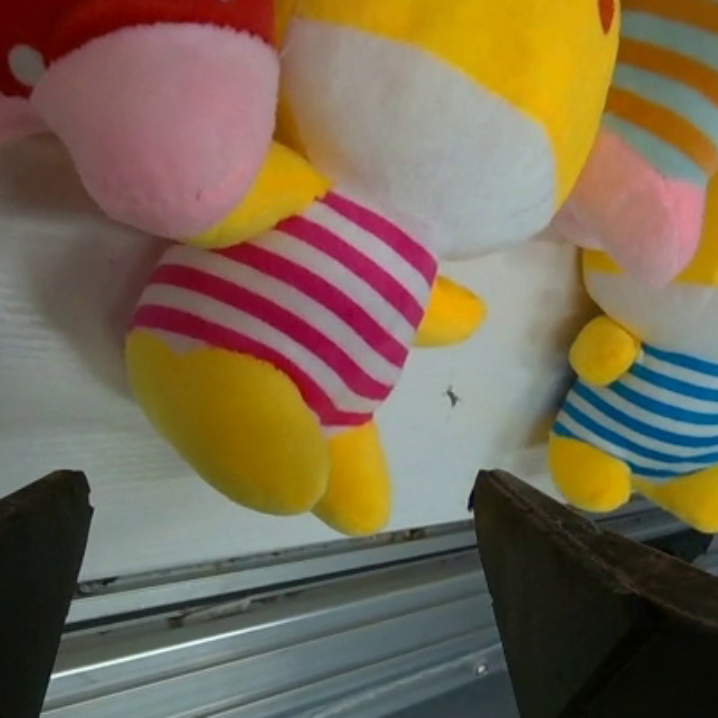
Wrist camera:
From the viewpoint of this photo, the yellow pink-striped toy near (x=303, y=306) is 17.7 cm away.
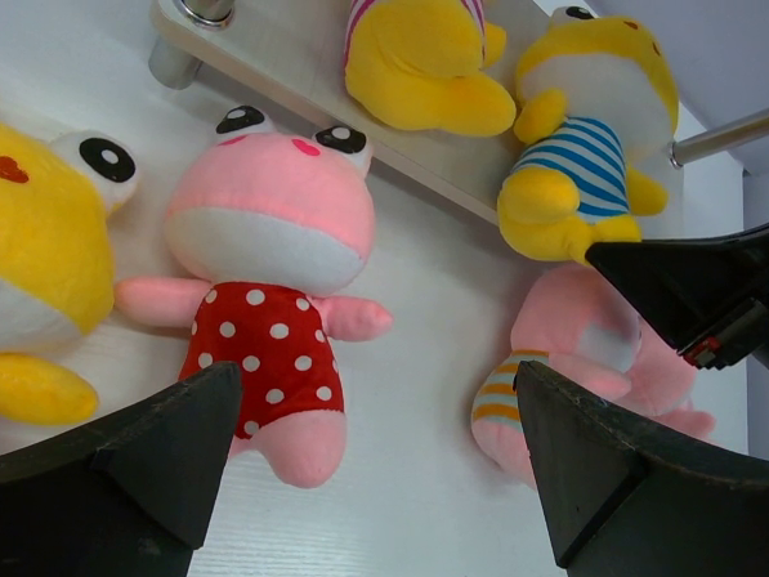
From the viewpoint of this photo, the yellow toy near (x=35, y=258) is 17.8 cm away.
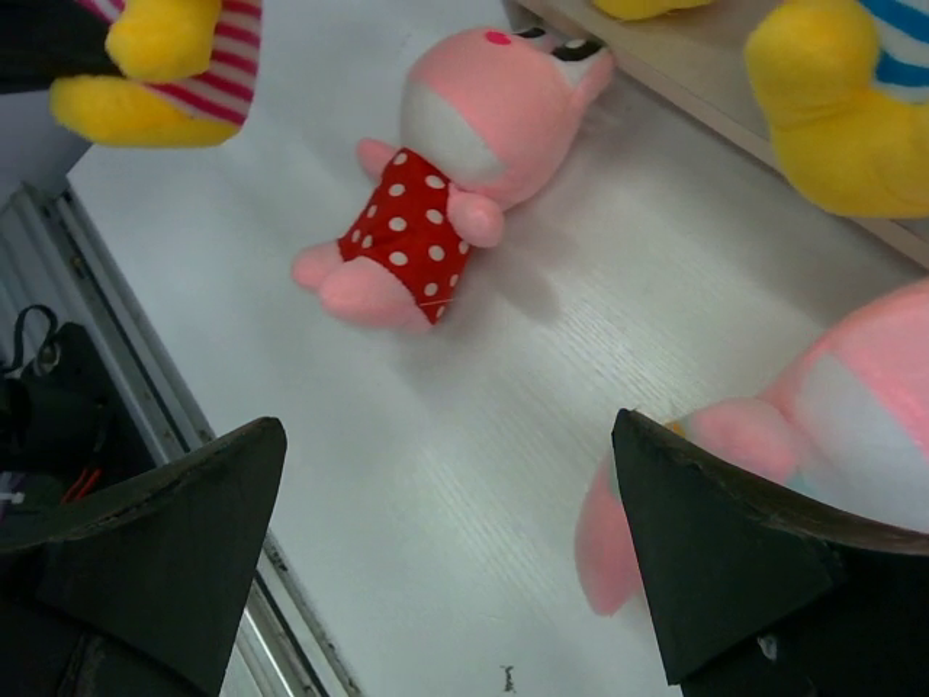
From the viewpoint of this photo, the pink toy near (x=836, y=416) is 17.6 cm away.
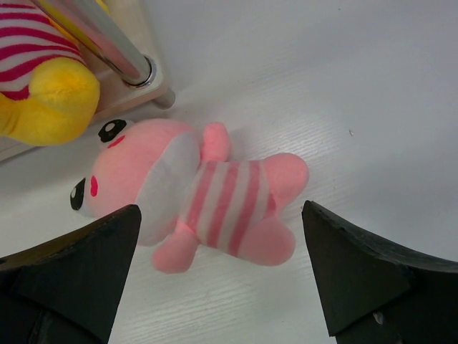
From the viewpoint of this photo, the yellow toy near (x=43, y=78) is 16.1 cm away.
